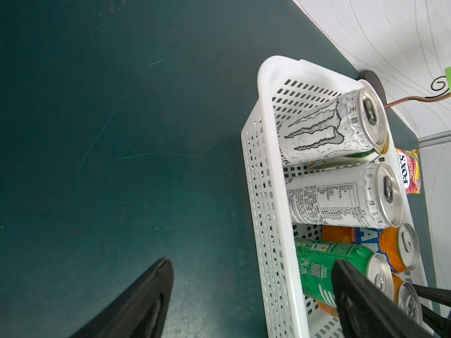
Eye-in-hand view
* **the orange can at x=395, y=242 side relative to gripper (left/right):** right
* **the basket at x=296, y=85 side-to-side offset:** 0.049 m to the right
